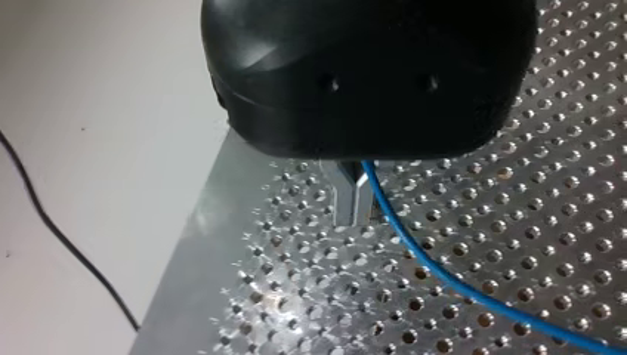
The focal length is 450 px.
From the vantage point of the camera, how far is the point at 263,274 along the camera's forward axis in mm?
303

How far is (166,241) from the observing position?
0.334 metres

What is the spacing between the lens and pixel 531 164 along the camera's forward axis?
0.302 m

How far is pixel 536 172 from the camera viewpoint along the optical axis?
300 millimetres

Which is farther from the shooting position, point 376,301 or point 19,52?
point 19,52

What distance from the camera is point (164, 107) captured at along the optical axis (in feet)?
1.315

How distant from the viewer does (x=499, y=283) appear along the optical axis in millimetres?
270

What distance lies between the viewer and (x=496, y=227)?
0.951ft

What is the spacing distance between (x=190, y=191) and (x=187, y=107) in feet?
0.287

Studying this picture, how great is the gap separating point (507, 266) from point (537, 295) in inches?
0.86

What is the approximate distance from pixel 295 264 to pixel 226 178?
0.298ft

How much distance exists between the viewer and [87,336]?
12.29 inches

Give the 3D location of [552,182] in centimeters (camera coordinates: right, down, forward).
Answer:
(15.3, -0.3, 29.4)

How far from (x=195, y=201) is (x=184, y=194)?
0.043 feet

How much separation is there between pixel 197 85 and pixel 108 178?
111mm

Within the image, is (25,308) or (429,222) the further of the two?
(25,308)

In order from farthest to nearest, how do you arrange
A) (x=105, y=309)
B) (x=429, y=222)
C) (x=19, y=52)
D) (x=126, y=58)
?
(x=19, y=52) → (x=126, y=58) → (x=105, y=309) → (x=429, y=222)

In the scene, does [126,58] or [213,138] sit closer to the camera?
[213,138]

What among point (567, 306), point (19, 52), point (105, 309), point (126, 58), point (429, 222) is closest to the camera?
point (567, 306)

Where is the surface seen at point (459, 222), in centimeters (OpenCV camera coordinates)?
(9.3, 2.3, 29.6)

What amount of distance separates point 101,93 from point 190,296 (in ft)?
0.761

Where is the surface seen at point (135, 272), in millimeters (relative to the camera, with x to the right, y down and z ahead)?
(-132, 62, 328)

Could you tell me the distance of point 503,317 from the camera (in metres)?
0.262
